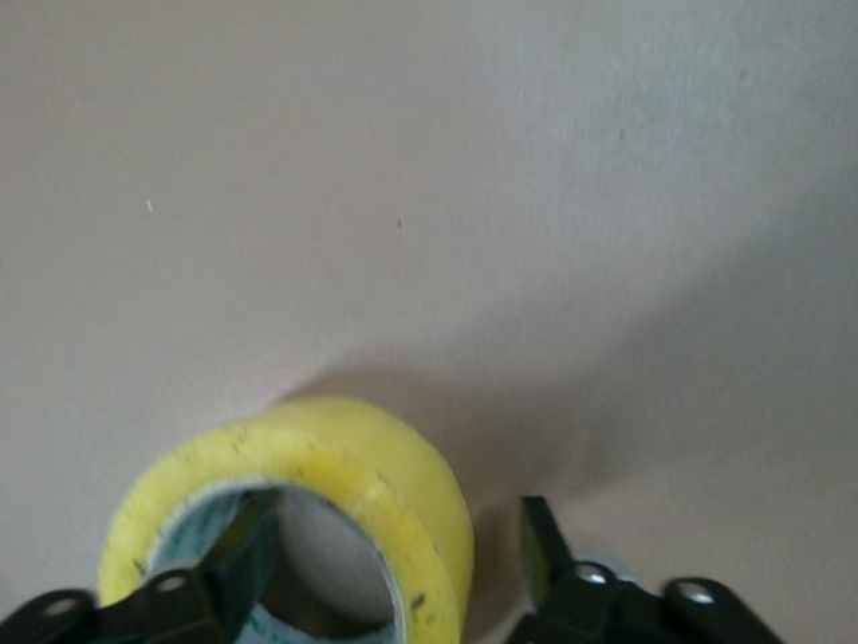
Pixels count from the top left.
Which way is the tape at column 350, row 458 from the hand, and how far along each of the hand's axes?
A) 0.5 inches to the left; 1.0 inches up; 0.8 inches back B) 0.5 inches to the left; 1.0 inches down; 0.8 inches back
A

